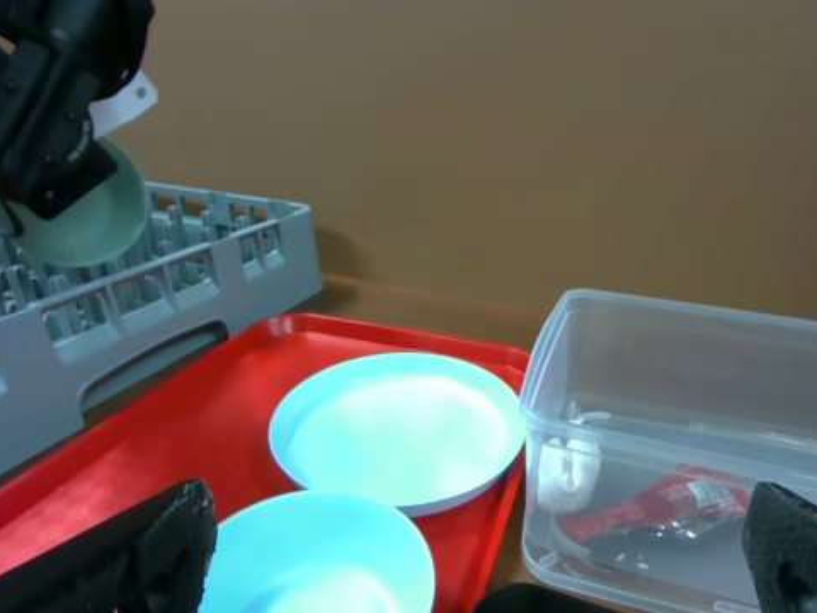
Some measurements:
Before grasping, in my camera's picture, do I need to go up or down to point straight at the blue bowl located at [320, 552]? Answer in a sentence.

I'd say down.

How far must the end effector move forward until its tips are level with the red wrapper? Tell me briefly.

Still 147 millimeters.

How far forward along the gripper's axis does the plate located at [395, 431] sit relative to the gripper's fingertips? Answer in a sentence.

That'd be 265 millimeters.

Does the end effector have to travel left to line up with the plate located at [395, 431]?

Yes.

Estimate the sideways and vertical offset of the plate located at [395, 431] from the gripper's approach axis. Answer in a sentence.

The gripper should go 65 millimeters to the left and 187 millimeters down.

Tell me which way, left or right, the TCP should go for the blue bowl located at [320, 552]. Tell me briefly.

Confirmed: left.

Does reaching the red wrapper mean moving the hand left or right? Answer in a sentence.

The answer is right.

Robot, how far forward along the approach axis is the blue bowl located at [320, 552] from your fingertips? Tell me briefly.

140 millimeters along the approach axis.

